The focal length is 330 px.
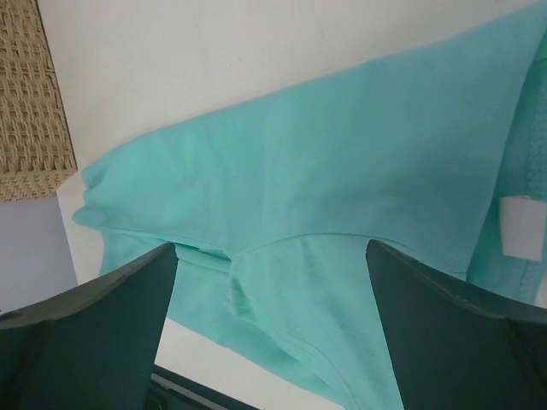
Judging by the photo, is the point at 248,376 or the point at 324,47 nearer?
the point at 324,47

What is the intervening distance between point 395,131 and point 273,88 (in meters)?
0.125

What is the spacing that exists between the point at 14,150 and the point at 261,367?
0.509 m

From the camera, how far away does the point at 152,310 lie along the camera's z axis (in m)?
0.120

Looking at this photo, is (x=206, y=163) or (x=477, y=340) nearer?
(x=477, y=340)

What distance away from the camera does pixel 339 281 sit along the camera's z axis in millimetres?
234

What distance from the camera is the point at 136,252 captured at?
45.4 cm

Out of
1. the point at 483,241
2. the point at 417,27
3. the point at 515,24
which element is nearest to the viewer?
the point at 515,24

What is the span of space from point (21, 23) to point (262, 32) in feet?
1.749

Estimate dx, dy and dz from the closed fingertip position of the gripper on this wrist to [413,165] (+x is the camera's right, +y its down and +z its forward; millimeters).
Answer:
(77, -43, 28)

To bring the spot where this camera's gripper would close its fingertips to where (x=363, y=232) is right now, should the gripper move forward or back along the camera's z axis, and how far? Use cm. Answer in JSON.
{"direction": "forward", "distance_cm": 5.7}

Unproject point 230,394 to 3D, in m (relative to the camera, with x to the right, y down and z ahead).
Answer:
(-0.045, 0.199, 0.365)

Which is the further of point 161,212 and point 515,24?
point 161,212

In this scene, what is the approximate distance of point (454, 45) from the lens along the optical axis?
156 millimetres

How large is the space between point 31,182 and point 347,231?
0.604 meters

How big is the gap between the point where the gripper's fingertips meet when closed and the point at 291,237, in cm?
10.4

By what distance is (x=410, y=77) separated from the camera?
170 millimetres

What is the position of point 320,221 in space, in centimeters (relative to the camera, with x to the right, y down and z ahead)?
(3.4, 0.7, 23.0)

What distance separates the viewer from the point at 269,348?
0.991 ft

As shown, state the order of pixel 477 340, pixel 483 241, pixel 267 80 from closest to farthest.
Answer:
1. pixel 477 340
2. pixel 483 241
3. pixel 267 80

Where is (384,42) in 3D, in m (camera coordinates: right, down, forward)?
(0.072, -0.108, 0.210)

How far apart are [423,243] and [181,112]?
0.886ft

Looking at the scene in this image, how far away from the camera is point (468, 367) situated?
7.3 cm

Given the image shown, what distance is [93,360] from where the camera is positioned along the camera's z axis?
0.269 feet

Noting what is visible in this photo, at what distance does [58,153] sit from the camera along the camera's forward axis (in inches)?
22.31

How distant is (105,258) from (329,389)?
1.345ft

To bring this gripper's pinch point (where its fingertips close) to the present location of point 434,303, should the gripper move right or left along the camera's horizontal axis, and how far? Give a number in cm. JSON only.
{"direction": "right", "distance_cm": 4.5}
